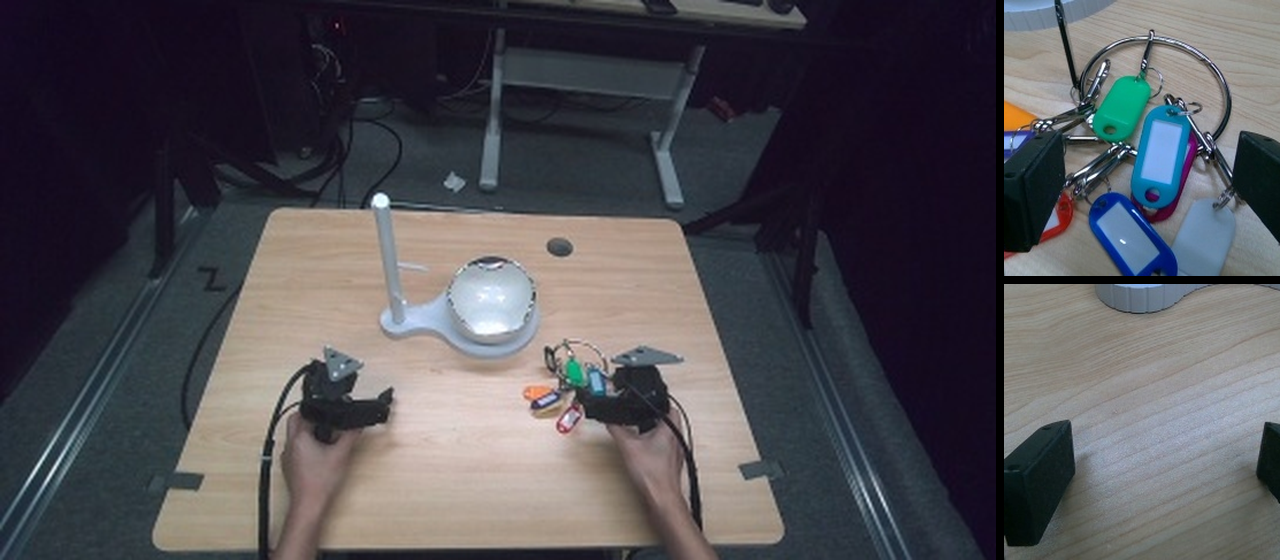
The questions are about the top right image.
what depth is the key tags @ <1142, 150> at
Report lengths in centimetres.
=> 11.7
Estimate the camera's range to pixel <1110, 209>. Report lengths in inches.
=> 4.5
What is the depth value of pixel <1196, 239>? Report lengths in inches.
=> 4.3
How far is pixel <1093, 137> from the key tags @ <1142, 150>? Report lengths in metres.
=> 0.029
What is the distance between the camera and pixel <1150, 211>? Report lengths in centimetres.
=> 11.6
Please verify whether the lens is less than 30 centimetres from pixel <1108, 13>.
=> Yes.
